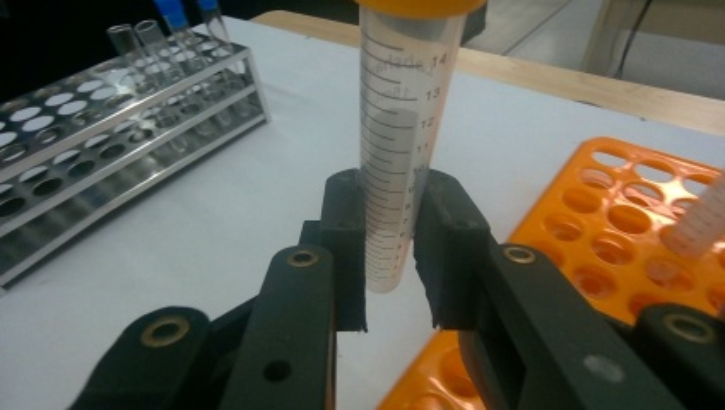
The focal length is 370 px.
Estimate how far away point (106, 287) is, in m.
0.240
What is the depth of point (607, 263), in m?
0.163
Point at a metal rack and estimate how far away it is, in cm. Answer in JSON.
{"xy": [106, 123], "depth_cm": 25.2}
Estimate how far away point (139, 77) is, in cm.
28.8
